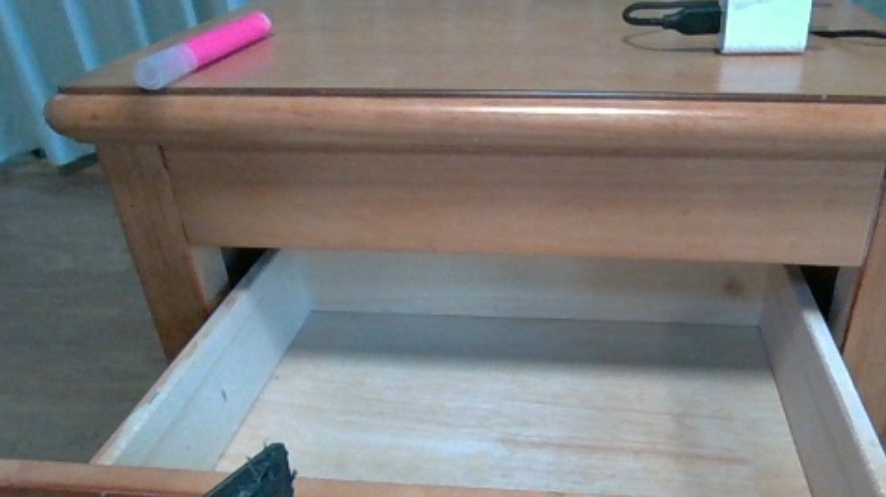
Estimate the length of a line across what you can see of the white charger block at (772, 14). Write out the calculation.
True size ≈ 4.7 cm
Edges: (724, 14), (810, 14)
Size in the image = 810 − 724 = 86 px
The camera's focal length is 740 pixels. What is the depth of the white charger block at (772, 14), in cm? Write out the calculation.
Distance = focal length × true size ÷ size in the image = 740 × 4.7 ÷ 86 = 40.4 cm
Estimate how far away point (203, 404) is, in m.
0.397
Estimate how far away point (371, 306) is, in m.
0.542
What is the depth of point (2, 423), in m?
0.913
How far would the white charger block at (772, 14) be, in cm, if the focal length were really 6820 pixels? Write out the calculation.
Distance = focal length × true size ÷ size in the image = 6820 × 4.7 ÷ 86 = 372.7 cm
